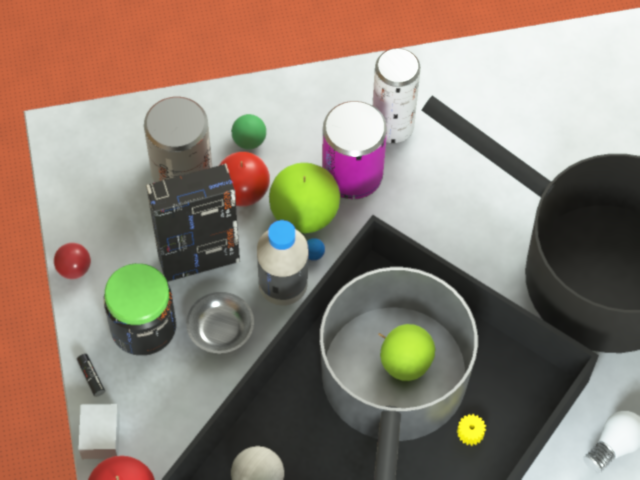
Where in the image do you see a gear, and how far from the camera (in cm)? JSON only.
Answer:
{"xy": [471, 429], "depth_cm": 183.5}

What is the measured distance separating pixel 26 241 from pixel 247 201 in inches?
37.07

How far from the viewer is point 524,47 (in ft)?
6.82

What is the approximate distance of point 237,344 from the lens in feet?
6.14

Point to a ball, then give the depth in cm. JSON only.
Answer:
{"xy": [315, 249], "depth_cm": 191.6}

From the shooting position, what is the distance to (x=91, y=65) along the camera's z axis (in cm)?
294.9

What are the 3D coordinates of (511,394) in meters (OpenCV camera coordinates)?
(0.215, 0.173, 1.857)

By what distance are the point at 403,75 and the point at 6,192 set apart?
1.13 m

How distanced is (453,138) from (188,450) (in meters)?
0.53

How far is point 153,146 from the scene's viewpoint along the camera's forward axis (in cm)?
189.0

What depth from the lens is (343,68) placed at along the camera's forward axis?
2.06 metres

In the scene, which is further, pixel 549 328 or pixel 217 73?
pixel 217 73

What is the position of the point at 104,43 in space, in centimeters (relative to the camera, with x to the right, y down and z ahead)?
(-38.7, -35.3, 297.1)

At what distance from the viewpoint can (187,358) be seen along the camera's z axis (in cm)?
187.7

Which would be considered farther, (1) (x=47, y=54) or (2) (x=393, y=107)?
(1) (x=47, y=54)

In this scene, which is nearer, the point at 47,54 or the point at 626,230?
the point at 626,230

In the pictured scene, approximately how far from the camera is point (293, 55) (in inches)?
116.64

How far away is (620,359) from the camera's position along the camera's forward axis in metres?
1.88

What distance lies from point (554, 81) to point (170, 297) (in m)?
0.57
